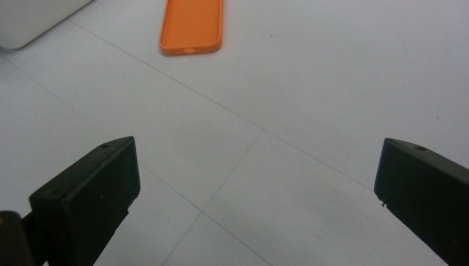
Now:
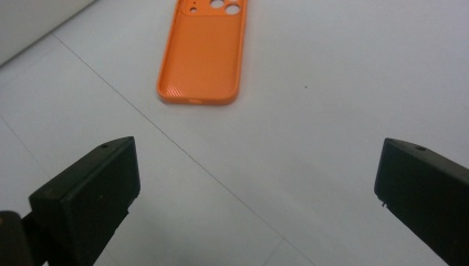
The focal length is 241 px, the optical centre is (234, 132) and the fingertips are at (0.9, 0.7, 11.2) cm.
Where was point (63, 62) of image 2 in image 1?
[79, 38]
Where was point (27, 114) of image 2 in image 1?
[53, 75]
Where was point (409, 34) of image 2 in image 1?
out of view
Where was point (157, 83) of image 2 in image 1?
[159, 38]
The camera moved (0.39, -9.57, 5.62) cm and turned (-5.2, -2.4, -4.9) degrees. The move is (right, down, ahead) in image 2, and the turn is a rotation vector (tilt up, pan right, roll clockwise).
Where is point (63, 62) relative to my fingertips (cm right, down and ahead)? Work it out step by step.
Same point in image 1: (79, 38)
Lens distortion: small
Corrected for the turn = (79, 38) rotated by (5.2, 2.4, 4.9) degrees = (96, 2)
Disparity in y = 2 - 62 = -60 px
Pixels from centre = 2 - 132 = -130 px
Depth = (focal length · move down - pixels from centre · move ahead) / disparity = (241 · (-9.57) - (-130) · 5.62) / (-60) = (-2306.37 - (-730.6)) / (-60) = -1575.77 / (-60) = 26.3 cm
Right of the camera ≈ -18.8 cm
Down from the camera ≈ -7.7 cm
Offset = (right, down, depth) - fingertips = (-18.8, -7.7, 26.3) - (0.9, 0.7, 11.2) = (-19.7, -8.4, 15.1) cm
Between the fingers? no
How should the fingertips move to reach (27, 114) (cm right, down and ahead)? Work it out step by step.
Same point in image 1: (53, 75)
Lens distortion: small
Corrected for the turn = (53, 75) rotated by (5.2, 2.4, 4.9) degrees = (70, 38)
Disparity in y = 38 - 114 = -76 px
Pixels from centre = 38 - 132 = -94 px
Depth = (focal length · move down - pixels from centre · move ahead) / disparity = (241 · (-9.57) - (-94) · 5.62) / (-76) = (-2306.37 - (-528.28)) / (-76) = -1778.09 / (-76) = 23.4 cm
Right of the camera ≈ -20.3 cm
Down from the camera ≈ -1.8 cm
Offset = (right, down, depth) - fingertips = (-20.3, -1.8, 23.4) - (0.9, 0.7, 11.2) = (-21.2, -2.5, 12.2) cm
Between the fingers? no
